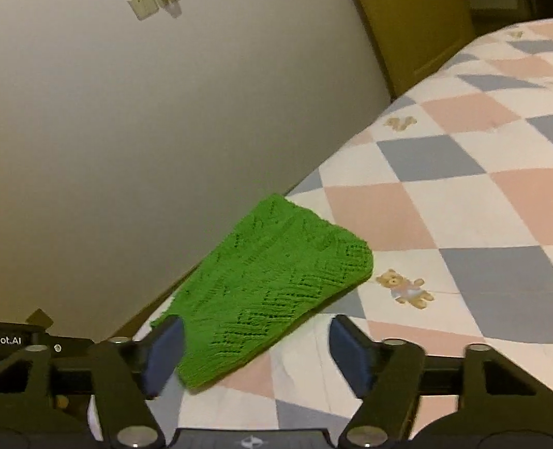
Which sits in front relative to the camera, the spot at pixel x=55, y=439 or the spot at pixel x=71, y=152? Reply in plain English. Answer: The spot at pixel x=55, y=439 sits closer.
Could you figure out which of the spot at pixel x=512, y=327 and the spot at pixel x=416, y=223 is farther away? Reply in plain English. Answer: The spot at pixel x=416, y=223.
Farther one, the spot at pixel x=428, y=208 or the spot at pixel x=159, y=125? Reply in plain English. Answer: The spot at pixel x=159, y=125 is further away.
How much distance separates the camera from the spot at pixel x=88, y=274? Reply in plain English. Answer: Roughly 1318 mm from the viewpoint.
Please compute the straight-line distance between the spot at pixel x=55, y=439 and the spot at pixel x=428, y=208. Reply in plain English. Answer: Best guess: 543 mm.
